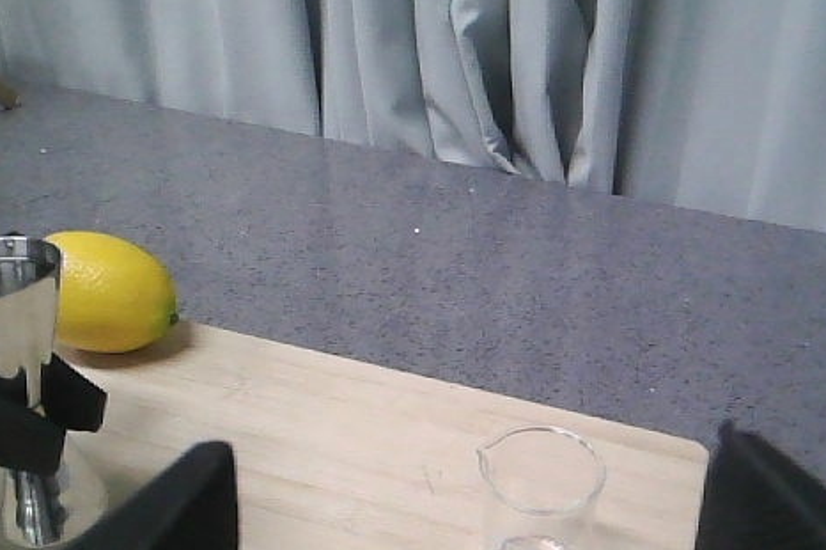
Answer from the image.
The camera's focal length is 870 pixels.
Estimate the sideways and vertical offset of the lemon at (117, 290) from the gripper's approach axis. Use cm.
Aligning the claw with the lemon at (117, 290) in the gripper's frame takes 18.7 centimetres to the left and 10.2 centimetres down.
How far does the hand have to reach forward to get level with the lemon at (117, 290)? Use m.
Along the tool axis, the lemon at (117, 290) sits beyond the tool tip by 0.324 metres.
